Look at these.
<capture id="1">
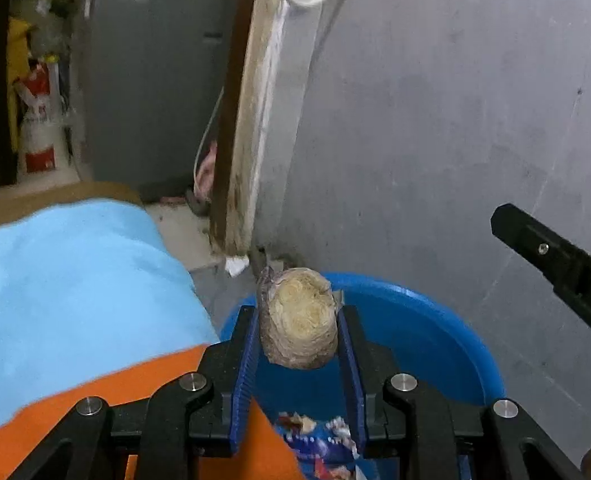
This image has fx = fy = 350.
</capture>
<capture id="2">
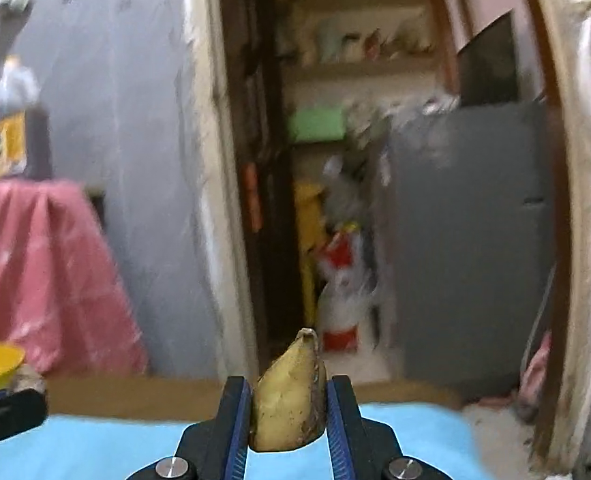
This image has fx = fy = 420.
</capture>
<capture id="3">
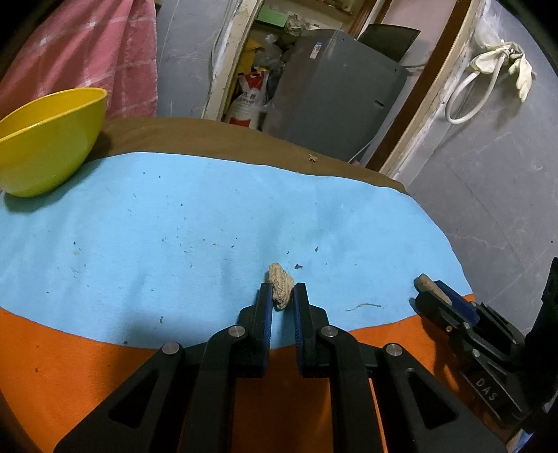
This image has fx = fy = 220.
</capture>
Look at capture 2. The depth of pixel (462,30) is 167.6 centimeters.
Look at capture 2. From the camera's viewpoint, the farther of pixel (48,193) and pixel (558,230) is pixel (558,230).
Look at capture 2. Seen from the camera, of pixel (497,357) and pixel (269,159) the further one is pixel (269,159).
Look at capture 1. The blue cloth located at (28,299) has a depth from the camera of 14.8 centimeters.
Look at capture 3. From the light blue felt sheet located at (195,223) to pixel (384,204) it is 18.5 centimeters.
